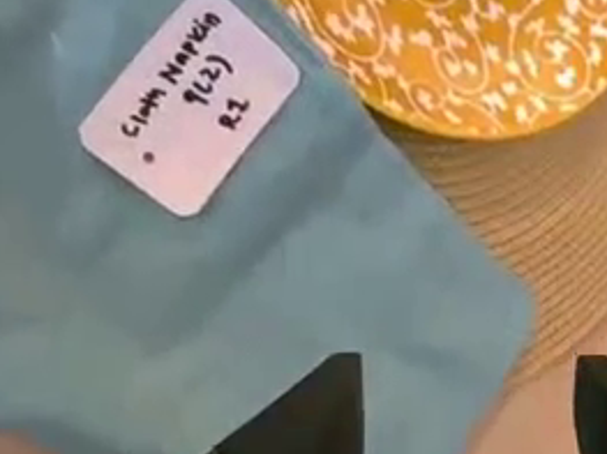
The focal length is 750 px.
Q: Does the small white handwritten label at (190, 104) have a width smaller than 0.8 inches? (yes/no)
A: no
Q: Please say which way the small white handwritten label must be moved horizontally for it to be centred in this photo.
A: right
